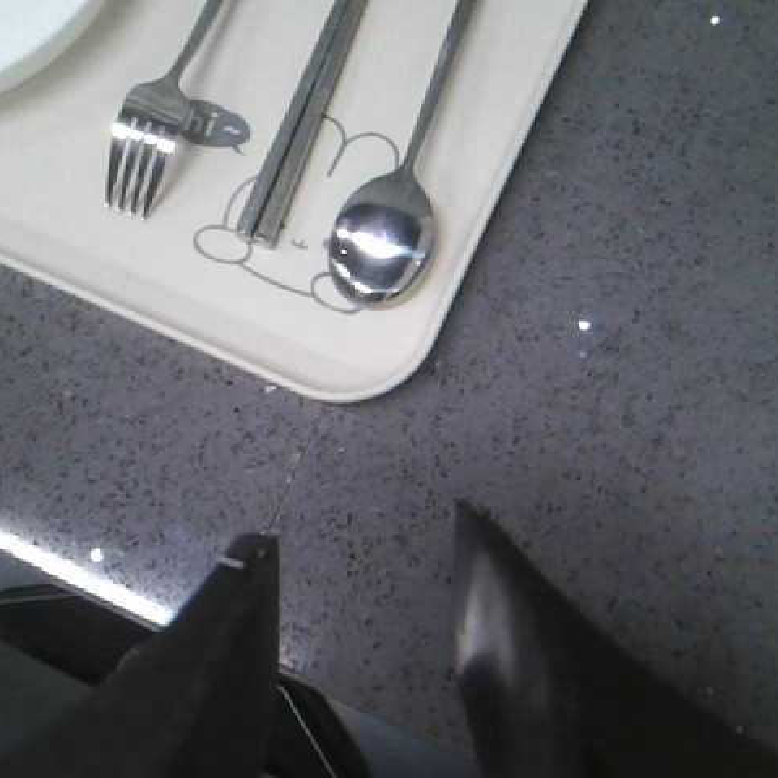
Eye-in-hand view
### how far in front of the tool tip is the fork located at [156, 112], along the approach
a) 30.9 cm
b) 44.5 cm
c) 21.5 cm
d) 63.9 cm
c

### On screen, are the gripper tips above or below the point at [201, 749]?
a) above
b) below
a

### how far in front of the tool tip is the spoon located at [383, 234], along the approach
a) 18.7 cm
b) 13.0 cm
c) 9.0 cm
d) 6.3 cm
a

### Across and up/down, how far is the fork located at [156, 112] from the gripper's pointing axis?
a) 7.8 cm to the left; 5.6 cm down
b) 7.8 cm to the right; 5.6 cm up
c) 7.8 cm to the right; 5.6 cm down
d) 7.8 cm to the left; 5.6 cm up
d

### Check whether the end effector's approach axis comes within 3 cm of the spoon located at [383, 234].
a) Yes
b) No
a

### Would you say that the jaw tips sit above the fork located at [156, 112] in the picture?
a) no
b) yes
a

